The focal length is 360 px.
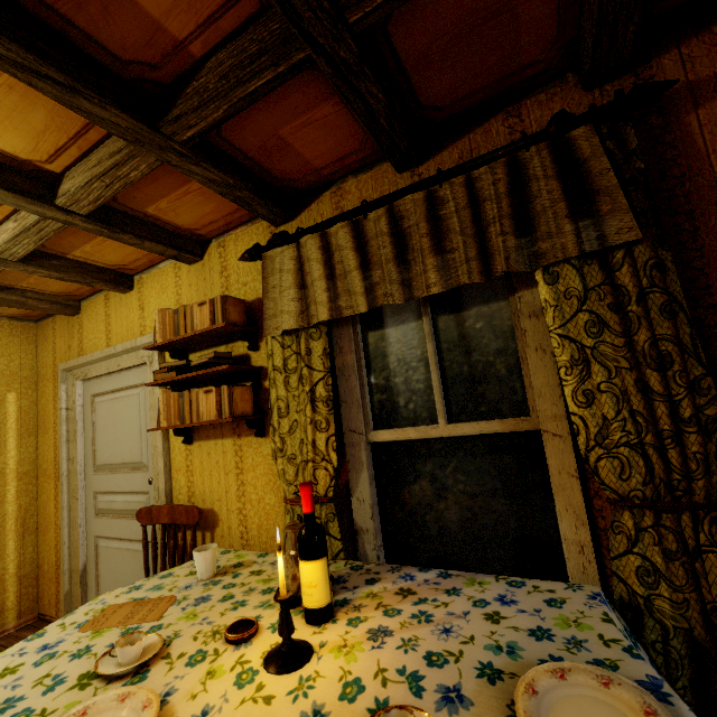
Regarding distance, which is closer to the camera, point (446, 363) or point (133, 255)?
point (446, 363)

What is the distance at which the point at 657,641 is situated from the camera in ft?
3.86

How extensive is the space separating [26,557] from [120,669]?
3.43m

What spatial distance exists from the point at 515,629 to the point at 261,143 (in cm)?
220

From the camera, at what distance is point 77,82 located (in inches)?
47.6

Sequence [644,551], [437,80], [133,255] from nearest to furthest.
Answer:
[644,551], [437,80], [133,255]

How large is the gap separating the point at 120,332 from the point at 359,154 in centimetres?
248

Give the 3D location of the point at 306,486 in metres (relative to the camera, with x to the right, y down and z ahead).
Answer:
(-0.19, 0.48, 1.34)

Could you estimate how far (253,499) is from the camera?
225 cm

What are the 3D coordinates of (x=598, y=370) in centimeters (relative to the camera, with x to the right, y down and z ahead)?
(87, 4, 130)

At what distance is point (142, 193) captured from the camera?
200 cm

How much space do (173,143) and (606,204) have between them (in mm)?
1727

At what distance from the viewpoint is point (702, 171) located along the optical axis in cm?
133

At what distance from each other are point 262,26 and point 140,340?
2345 mm

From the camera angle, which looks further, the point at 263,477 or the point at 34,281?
the point at 34,281

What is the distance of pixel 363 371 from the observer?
1971 mm

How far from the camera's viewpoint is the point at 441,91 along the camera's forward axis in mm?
1576

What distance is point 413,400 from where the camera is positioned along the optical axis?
1.86 meters

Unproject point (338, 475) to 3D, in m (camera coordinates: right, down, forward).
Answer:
(-0.11, 0.64, 1.97)

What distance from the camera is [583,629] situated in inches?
41.9

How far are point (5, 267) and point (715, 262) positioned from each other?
3.78m

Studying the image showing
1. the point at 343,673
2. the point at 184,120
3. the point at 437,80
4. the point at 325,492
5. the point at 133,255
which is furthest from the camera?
the point at 133,255

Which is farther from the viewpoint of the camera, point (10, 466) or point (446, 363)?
point (10, 466)
